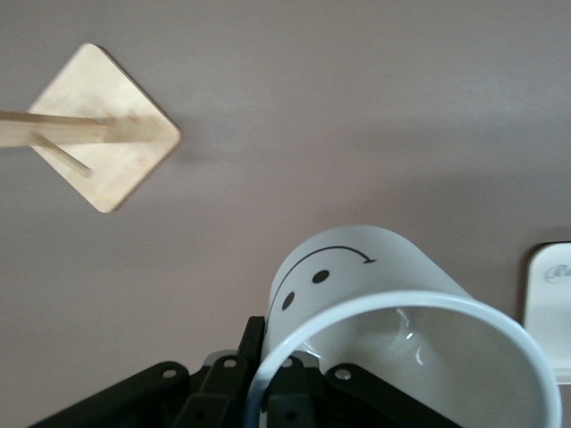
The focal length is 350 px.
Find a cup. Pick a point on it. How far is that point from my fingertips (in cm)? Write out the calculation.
Where the fingertips would meet: at (266, 348), depth ≈ 16.4 cm
Cup: at (359, 298), depth ≈ 10.0 cm
Ahead = object depth − fingertip depth = 10.0 − 16.4 = -6.4 cm
Right of the fingertips ≈ 3.1 cm
Down from the fingertips ≈ -3.9 cm
Total distance = √(ahead² + right² + down²) = √((-6.4)² + 3.1² + (-3.9)²) = 8.1 cm
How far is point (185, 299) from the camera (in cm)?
51.1
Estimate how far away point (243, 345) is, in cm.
13.3
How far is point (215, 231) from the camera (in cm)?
48.5
